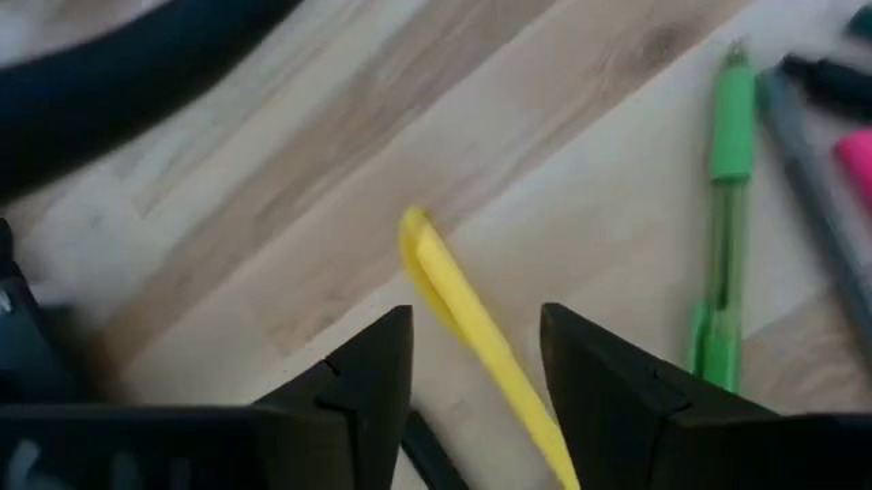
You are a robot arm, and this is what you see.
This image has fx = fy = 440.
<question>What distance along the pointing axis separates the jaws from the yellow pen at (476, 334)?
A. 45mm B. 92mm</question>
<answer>A</answer>
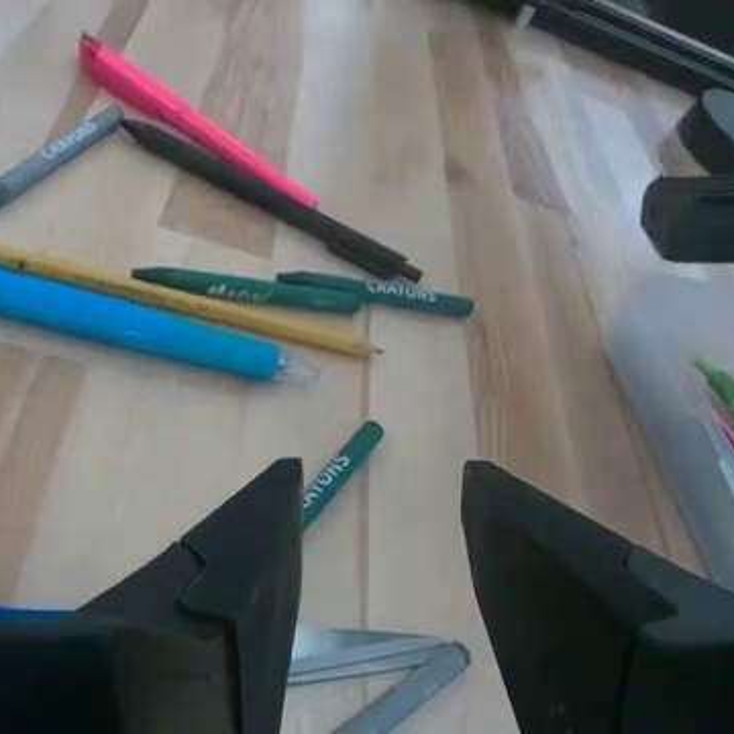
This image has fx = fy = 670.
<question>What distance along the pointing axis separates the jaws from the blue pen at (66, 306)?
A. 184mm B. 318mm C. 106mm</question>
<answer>C</answer>
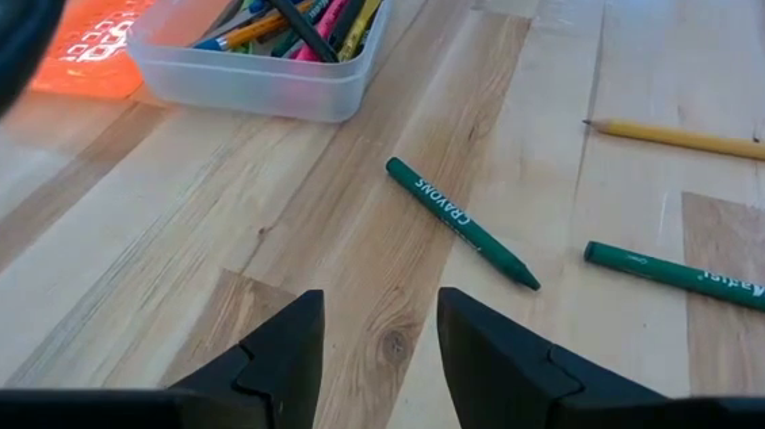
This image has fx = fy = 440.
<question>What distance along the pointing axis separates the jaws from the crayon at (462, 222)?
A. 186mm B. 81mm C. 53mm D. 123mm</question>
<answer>B</answer>
